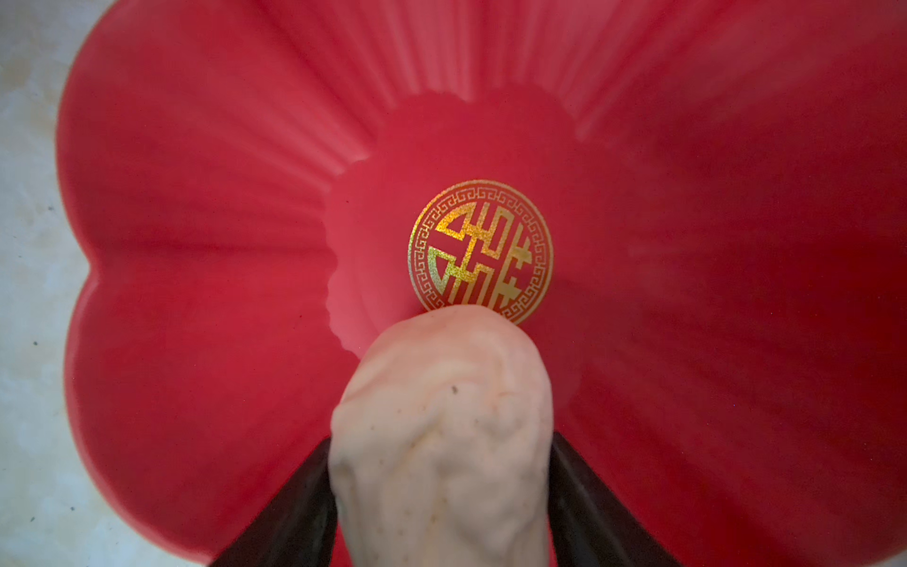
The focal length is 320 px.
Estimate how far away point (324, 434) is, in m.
0.121
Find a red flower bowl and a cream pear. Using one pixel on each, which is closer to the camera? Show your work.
Red flower bowl: pixel (196, 196), depth: about 11.1 cm
Cream pear: pixel (442, 392), depth: about 7.6 cm
Depths: 7.6 < 11.1
Closer: cream pear
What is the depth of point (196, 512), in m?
0.095
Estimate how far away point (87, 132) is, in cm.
9.4
